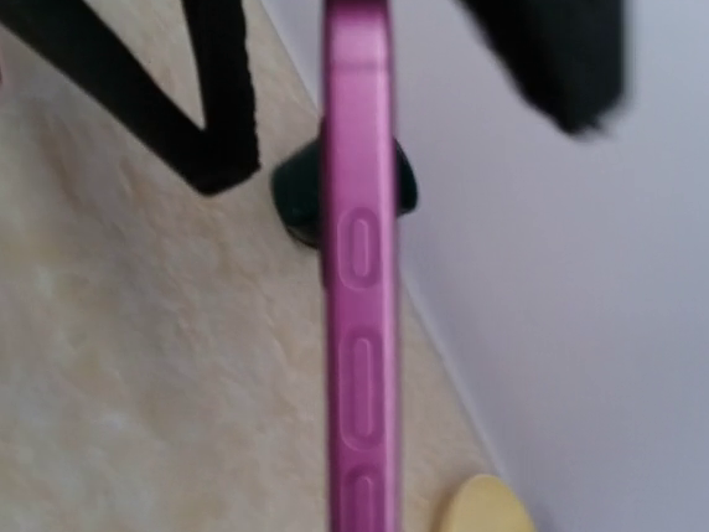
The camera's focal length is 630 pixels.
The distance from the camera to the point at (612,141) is 54.3 cm.
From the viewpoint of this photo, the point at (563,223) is 57.8 cm away.
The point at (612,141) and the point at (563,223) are 8.9 cm apart.
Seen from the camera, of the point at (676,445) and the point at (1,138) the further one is the point at (676,445).
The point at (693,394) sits 56.0 cm from the camera.
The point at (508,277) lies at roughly 61.0 cm from the camera.
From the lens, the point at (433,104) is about 60.2 cm away.
